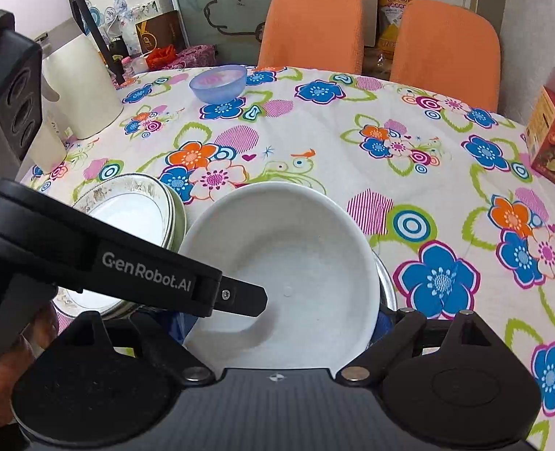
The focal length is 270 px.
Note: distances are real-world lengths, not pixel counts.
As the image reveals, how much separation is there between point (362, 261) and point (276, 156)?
0.788 ft

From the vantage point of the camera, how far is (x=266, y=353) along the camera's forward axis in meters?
0.131

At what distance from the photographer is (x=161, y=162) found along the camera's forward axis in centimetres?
35.1

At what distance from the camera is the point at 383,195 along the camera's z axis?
27.6 centimetres

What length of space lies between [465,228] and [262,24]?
1.544m

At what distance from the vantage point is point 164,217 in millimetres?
253

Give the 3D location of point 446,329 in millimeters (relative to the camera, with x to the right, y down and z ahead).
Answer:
(58, 35, 76)

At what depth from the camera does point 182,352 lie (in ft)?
0.214

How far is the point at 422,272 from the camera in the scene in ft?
0.725

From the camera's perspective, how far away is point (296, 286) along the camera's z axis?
147 millimetres

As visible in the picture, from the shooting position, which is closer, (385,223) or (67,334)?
(67,334)

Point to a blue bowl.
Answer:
[218, 83]

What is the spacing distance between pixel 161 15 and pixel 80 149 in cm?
140.7

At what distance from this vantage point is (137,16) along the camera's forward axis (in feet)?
4.415

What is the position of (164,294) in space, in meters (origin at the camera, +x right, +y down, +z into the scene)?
(-0.032, 0.020, 0.072)

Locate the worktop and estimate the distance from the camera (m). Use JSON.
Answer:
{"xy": [314, 137], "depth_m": 0.343}

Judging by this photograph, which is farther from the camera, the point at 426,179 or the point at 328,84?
the point at 328,84

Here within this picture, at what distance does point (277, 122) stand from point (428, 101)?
0.893 ft

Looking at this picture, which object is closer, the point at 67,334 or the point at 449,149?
the point at 67,334
